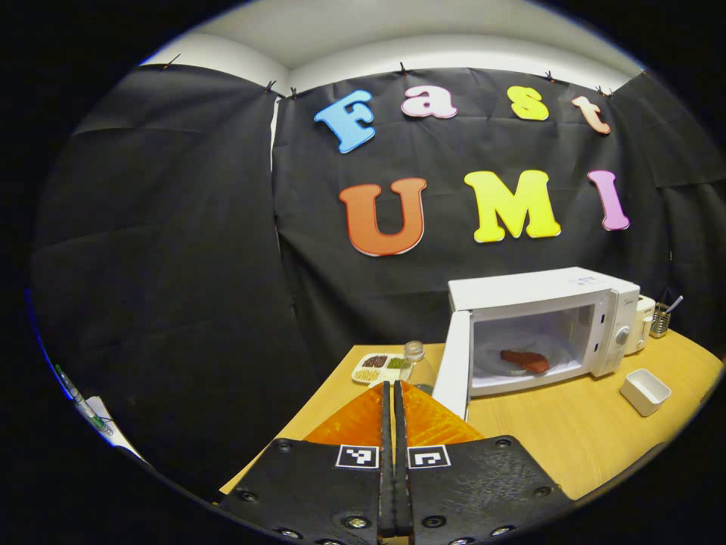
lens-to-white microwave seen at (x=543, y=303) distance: 309 millimeters
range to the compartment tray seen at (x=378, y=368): 589 millimeters
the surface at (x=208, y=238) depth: 628 millimeters
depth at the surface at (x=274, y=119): 827 millimeters
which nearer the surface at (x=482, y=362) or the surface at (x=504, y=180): the surface at (x=482, y=362)
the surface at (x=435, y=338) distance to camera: 785 millimeters
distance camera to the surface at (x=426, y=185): 771 millimeters
